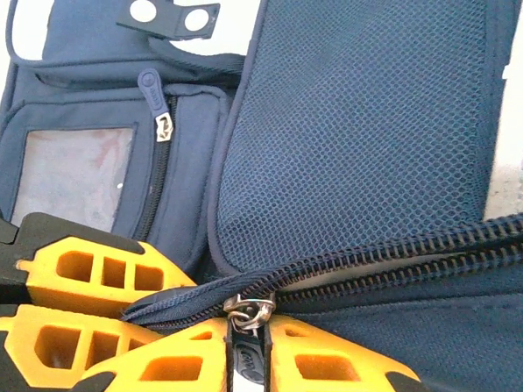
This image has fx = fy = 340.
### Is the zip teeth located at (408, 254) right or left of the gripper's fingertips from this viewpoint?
right

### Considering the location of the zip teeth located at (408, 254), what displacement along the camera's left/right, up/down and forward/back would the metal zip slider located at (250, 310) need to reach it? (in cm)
right 3.6, up 1.7 and back 1.6

